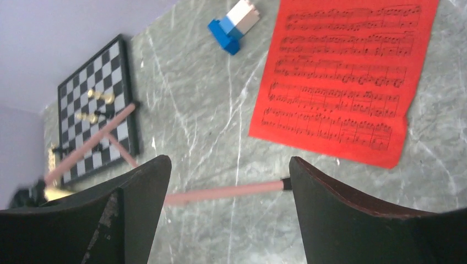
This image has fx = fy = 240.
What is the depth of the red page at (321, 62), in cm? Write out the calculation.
True size: about 21.0 cm
Edge pixels: (269, 50), (417, 86)
Size in pixels = sqrt((417 - 269)^2 + (86 - 50)^2) = 152 px
Depth = focal length * true size / size in pixels = 240 * 21.0 / 152 = 33.2 cm
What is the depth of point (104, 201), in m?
0.078
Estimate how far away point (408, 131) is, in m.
0.285
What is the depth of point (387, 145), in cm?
29.0
